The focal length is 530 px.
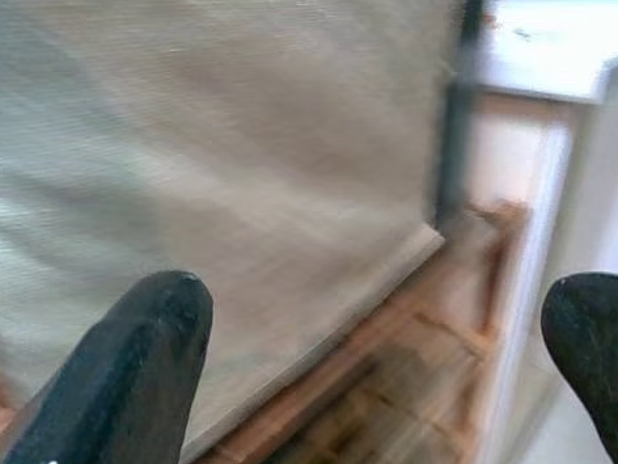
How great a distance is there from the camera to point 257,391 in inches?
11.54

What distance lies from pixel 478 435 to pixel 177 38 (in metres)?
0.758

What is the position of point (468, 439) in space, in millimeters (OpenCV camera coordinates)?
(243, 317, 784)

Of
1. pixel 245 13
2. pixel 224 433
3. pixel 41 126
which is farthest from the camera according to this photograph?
pixel 224 433

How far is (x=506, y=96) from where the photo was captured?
0.590m

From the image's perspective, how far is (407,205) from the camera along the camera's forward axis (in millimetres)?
383

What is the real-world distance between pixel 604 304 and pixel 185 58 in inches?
6.95

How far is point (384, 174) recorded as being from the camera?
13.43 inches

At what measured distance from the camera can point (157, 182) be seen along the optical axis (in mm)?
214

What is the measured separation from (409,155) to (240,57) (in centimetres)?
17.0

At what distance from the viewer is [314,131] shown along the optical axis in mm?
274

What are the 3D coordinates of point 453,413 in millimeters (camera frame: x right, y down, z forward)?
(212, 266, 757)

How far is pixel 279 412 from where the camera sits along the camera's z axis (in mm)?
324

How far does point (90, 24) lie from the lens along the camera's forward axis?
18.3cm

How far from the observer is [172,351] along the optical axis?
81 mm

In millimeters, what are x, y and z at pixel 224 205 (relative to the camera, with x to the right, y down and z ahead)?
(-37, -12, 241)

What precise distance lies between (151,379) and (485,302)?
0.661m

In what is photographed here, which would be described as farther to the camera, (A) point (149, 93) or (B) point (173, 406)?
(A) point (149, 93)

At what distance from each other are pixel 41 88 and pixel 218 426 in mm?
182

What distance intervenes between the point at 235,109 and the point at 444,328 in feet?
1.767

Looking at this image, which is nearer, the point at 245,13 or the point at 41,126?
the point at 41,126

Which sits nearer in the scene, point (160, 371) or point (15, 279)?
point (160, 371)

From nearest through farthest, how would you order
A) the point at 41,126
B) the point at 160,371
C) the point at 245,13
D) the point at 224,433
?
the point at 160,371 < the point at 41,126 < the point at 245,13 < the point at 224,433
